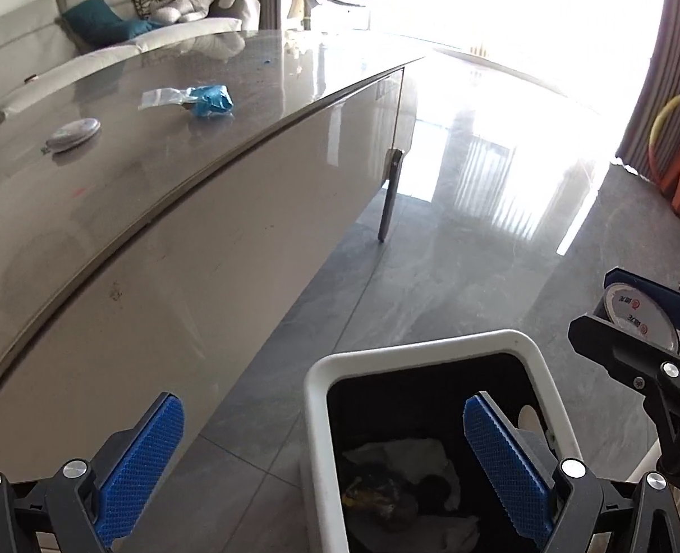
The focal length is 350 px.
(1) I want to know how far the point at (410, 17) is from the glossy grey desk at (94, 197). Report lengths in mm. A rough figure will do. Leave out the unit.
Solution: 4137
(2) I want to know how far the point at (113, 277) is from the blue wrapper at (210, 100). Report lengths in mm. A rough figure will do. Leave out the unit.
Solution: 166
(3) I want to know how far the point at (356, 154) is from the white bin at (319, 466). Report lengths in mm. A rough figure will do. Leave out the unit.
Solution: 368
(4) I want to know how far the point at (272, 272) is from the point at (298, 158). Report lengths in mm. A rough figure will do. Leave out the unit.
Solution: 115
(5) I want to know how far the point at (332, 42) is from the point at (452, 178). Report lengths in mm. A rough figure will do. Leave out the unit.
Solution: 630
